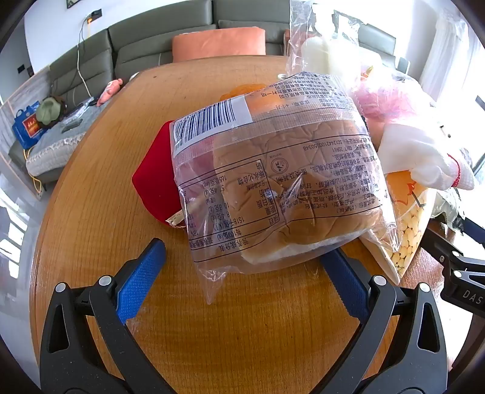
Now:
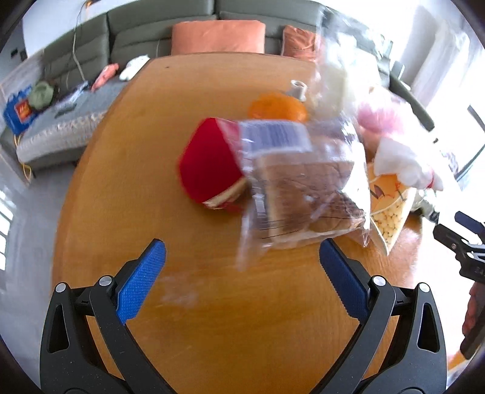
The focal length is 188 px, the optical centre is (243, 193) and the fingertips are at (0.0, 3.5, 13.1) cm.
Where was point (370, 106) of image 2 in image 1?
[367, 87]
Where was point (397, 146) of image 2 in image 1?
[407, 131]
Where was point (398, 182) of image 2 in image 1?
[412, 182]
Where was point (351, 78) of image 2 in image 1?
[335, 54]
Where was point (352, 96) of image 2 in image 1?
[339, 73]
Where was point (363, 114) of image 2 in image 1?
[360, 97]
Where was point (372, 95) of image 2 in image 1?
[370, 75]
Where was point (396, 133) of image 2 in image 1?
[404, 116]
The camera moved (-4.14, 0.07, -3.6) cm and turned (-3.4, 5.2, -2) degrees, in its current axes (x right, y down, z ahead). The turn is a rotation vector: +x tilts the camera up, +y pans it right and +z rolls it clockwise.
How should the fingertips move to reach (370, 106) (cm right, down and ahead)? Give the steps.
Same point in image 1: (367, 87)
Lens distortion: significant, but it mostly cancels in the depth
Without the rotation = (367, 87) rotated by (3.4, -5.2, 2) degrees = (351, 82)
Shift in y = 82 - 106 = -24 px
Pixels from centre = 82 - 193 = -111 px
Depth = (focal length * move down - pixels from centre * move ahead) / shift = (188 * 0.07 - (-111) * (-3.6)) / (-24) = (13.16 - 399.6) / (-24) = -386.44 / (-24) = 16.1 cm
Right of the camera: about 14.5 cm
Down from the camera: about -9.9 cm
From the fingertips = (right, down, depth) - fingertips = (14.5, -9.9, 16.1) - (0.0, 3.5, 13.1) = (14.5, -13.4, 3.0) cm
If I closed now, would that point be between the fingertips? no
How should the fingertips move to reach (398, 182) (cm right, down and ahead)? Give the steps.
Same point in image 1: (412, 182)
Lens distortion: too large to triangulate
Estimated depth: about 13.6 cm
Right of the camera: about 15.0 cm
Down from the camera: about -1.0 cm
From the fingertips = (right, down, depth) - fingertips = (15.0, -1.0, 13.6) - (0.0, 3.5, 13.1) = (15.0, -4.5, 0.5) cm
If I closed now, would that point be between the fingertips? no
